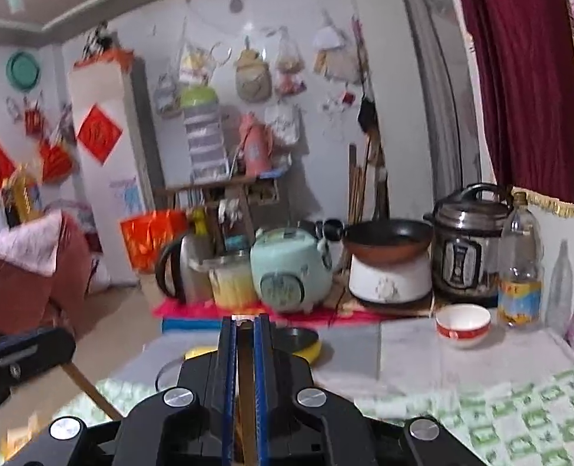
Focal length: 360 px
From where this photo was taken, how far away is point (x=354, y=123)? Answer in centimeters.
234.0
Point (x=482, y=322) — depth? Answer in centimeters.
64.7
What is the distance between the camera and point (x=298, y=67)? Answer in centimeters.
228.8
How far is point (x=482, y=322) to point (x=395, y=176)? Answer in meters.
1.694
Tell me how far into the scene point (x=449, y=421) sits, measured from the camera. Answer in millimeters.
451
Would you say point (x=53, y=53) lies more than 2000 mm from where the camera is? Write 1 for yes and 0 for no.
1
